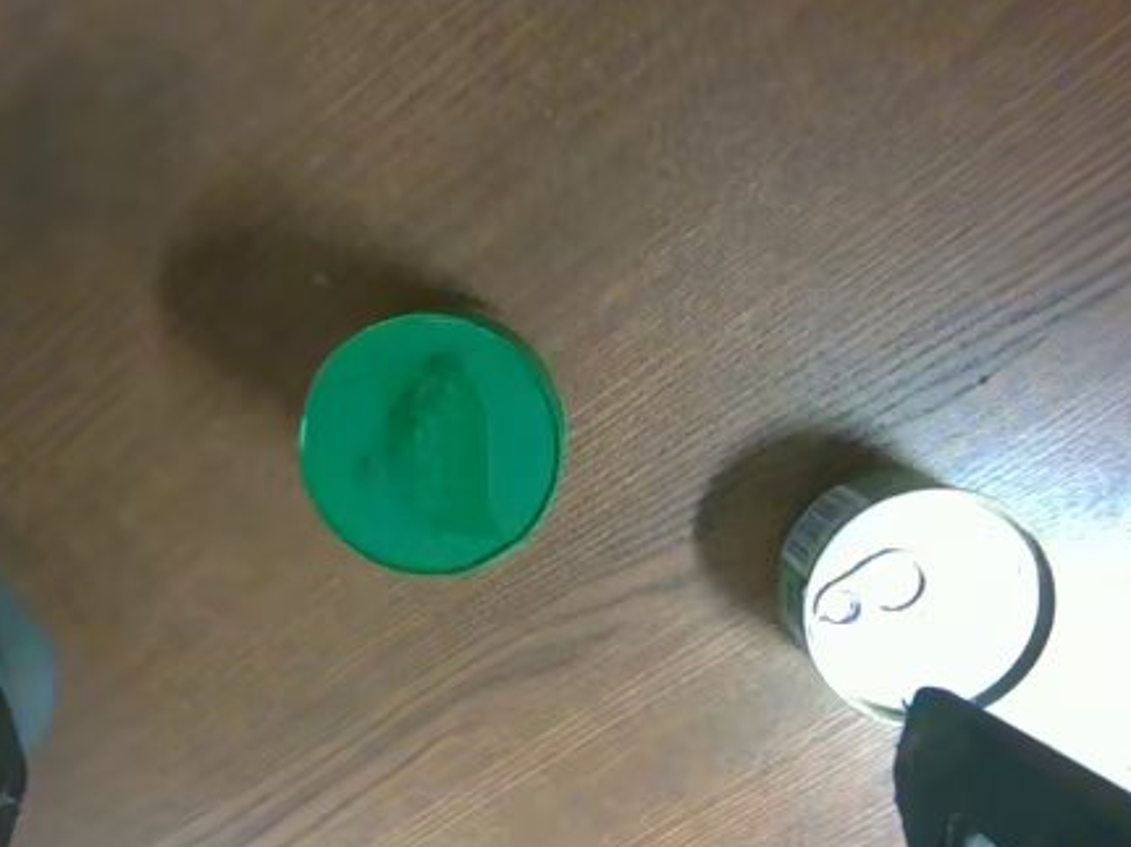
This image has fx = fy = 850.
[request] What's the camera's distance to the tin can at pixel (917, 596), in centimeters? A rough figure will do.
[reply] Its depth is about 26 cm.
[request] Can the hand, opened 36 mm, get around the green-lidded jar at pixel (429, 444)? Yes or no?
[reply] No
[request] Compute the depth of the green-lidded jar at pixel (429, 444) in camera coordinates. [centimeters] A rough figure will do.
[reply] The green-lidded jar at pixel (429, 444) sits about 21 cm away.
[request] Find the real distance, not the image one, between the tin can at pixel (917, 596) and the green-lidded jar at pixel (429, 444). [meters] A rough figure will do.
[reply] Best guess: 0.16 m.
